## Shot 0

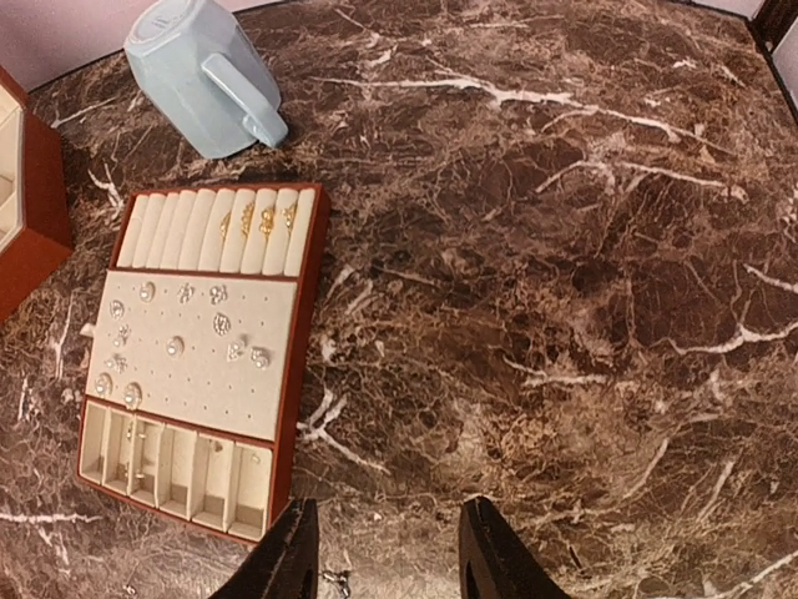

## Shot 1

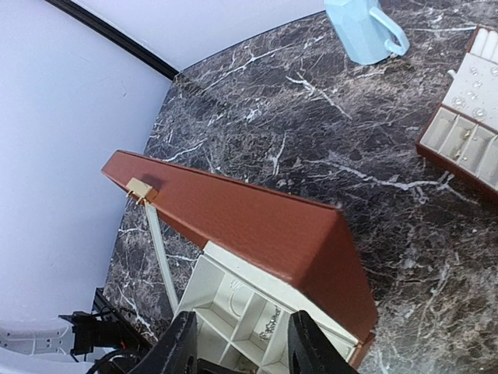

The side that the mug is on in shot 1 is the right.
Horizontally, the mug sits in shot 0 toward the left.
